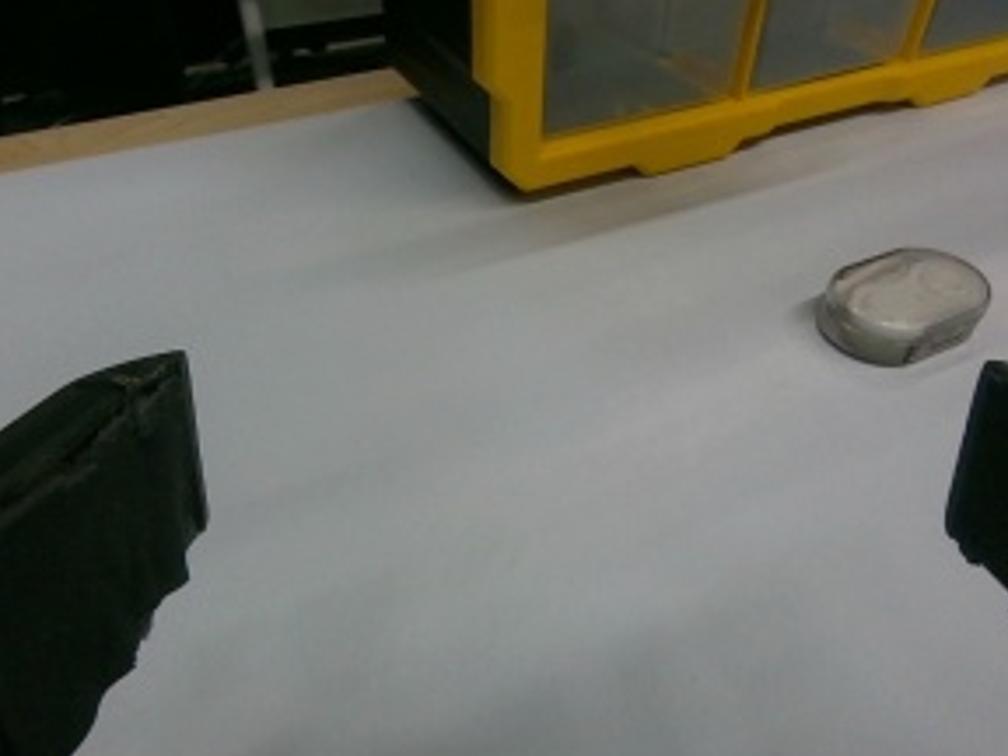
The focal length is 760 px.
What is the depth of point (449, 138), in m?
0.402
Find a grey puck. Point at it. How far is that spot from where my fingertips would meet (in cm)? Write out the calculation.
Where the fingertips would meet: pixel (569, 407), depth ≈ 11.4 cm
Grey puck: pixel (904, 302), depth ≈ 27.0 cm
Ahead = object depth - fingertip depth = 27.0 - 11.4 = 15.6 cm
Right of the fingertips ≈ 13.3 cm
Down from the fingertips ≈ -2.7 cm
Distance = √(ahead² + right² + down²) = √(15.6² + 13.3² + (-2.7)²) = 20.7 cm
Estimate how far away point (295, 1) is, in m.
1.578
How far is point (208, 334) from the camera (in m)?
0.281
